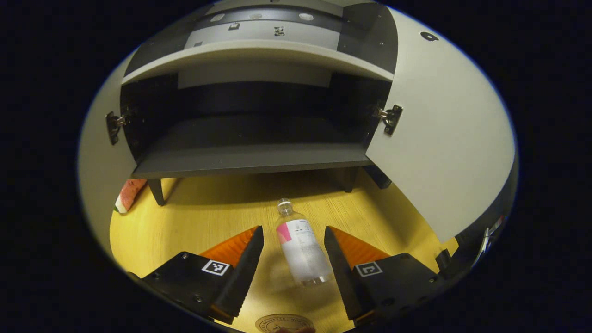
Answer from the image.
viewer distance to the dark bottom shelf located at (x=250, y=159) (cm): 21.2
the yellow wooden table located at (x=208, y=217) distance from viewpoint (cm): 23.5
the spot at (x=261, y=80) observed depth (cm): 34.2
